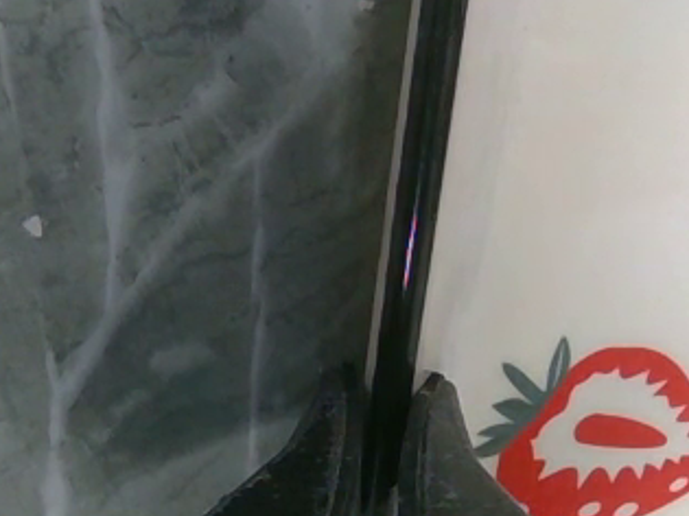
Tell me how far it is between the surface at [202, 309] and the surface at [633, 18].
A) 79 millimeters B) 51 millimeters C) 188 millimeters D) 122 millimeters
A) 79 millimeters
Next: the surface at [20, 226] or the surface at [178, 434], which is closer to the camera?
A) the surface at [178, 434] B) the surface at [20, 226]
B) the surface at [20, 226]
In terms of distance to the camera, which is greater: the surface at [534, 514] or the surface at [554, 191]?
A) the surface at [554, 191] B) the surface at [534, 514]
B) the surface at [534, 514]
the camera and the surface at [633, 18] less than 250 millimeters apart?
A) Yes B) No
A) Yes
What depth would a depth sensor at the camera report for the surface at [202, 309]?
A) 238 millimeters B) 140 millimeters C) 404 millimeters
B) 140 millimeters
